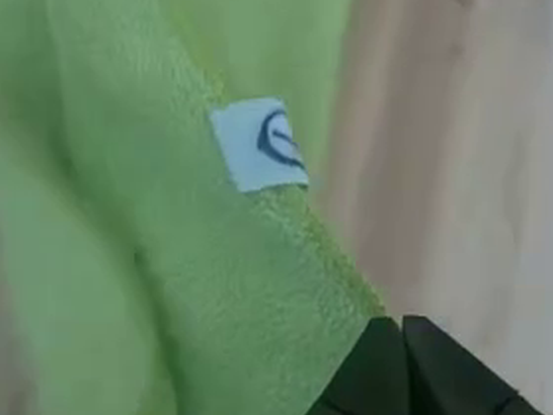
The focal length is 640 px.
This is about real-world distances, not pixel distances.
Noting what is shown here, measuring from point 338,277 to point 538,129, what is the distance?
20.2 cm

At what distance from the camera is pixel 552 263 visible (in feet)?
0.942

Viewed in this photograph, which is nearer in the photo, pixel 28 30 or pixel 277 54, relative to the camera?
pixel 28 30

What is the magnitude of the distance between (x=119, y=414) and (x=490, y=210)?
6.99 inches

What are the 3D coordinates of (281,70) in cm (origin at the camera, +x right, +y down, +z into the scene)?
(0.2, -5.1, 24.1)

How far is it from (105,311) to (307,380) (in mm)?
68

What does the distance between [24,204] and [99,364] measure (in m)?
0.051

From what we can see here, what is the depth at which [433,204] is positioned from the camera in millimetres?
263

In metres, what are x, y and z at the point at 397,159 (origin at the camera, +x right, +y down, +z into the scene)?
(0.050, -0.019, 0.259)

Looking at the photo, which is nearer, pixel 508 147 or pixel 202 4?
pixel 202 4

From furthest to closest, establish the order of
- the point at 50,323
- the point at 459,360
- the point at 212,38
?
the point at 212,38 → the point at 50,323 → the point at 459,360

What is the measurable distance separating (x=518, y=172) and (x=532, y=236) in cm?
3.0

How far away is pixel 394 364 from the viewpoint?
0.276ft

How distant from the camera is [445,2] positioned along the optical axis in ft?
0.945

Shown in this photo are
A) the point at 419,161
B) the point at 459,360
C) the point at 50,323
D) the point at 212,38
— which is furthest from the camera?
the point at 419,161

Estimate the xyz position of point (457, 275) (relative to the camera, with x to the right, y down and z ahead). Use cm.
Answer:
(7.5, 2.8, 26.1)

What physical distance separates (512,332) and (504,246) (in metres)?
0.038

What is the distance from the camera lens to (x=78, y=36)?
7.53 inches

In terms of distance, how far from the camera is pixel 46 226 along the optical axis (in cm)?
18.9

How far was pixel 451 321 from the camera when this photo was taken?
10.06 inches

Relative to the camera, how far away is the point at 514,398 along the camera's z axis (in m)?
0.073

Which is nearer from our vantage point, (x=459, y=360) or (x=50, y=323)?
(x=459, y=360)

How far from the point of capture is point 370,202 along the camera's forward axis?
0.249 metres
